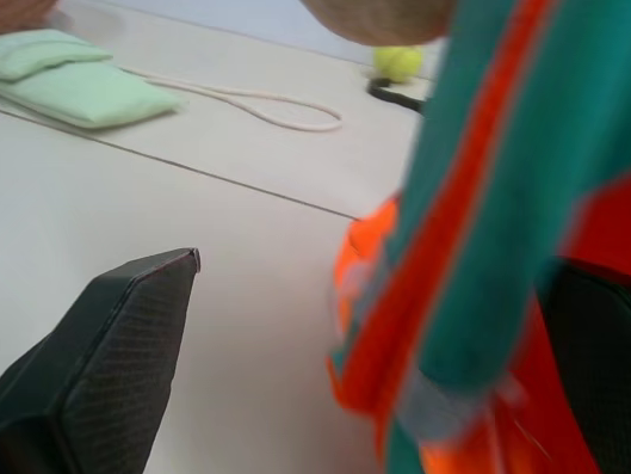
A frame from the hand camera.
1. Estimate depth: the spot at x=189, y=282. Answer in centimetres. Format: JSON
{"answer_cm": 10.3}
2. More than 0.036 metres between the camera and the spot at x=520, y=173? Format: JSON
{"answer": true}
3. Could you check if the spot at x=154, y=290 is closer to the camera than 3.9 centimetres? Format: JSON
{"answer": false}
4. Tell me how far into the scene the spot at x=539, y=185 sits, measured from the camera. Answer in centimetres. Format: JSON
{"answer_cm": 7.2}
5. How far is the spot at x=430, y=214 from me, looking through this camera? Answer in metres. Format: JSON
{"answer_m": 0.090}
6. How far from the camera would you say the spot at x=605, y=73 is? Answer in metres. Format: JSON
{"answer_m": 0.066}
